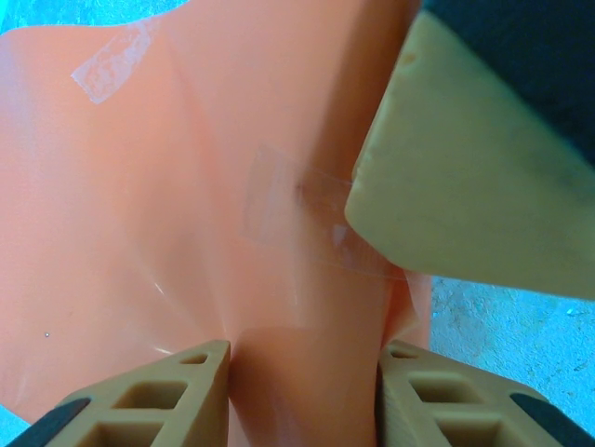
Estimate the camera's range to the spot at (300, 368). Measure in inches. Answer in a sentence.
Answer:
The camera sees the spot at (300, 368) at a depth of 3.0 inches.
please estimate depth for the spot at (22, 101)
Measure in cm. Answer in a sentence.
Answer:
From the viewpoint of this photo, the spot at (22, 101) is 13.2 centimetres away.
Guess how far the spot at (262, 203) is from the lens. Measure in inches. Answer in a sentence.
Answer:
From the lens, the spot at (262, 203) is about 3.4 inches away.
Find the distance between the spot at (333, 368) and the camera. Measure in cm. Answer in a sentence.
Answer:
The spot at (333, 368) is at a depth of 7.3 centimetres.
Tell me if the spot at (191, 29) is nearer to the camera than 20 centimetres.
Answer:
yes
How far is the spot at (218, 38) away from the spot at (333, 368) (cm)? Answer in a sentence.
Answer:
A straight line from the spot at (218, 38) to the spot at (333, 368) would be 8.9 centimetres long.
